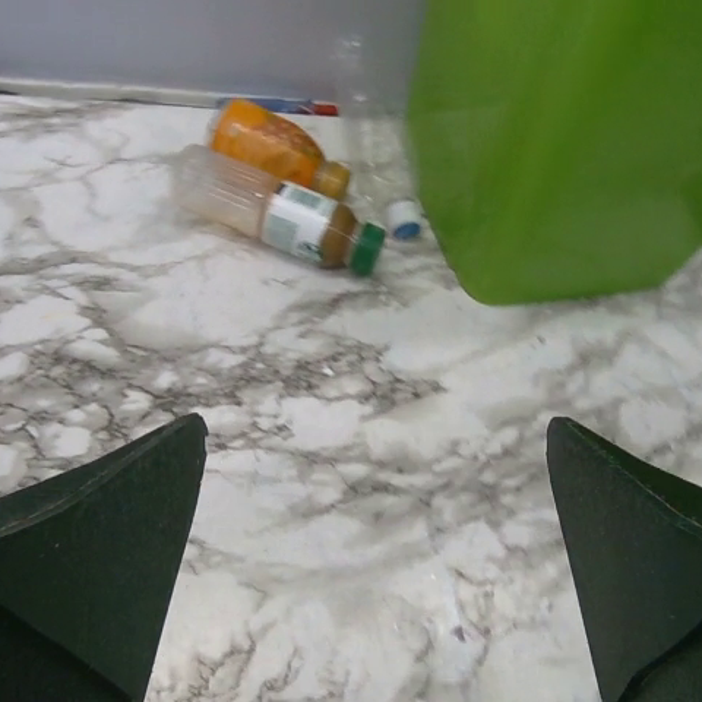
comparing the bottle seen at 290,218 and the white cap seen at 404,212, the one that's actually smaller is the white cap.
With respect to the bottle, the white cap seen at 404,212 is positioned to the right in the frame.
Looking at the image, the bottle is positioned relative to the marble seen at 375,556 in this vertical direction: up.
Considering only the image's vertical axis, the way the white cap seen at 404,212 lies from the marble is up.
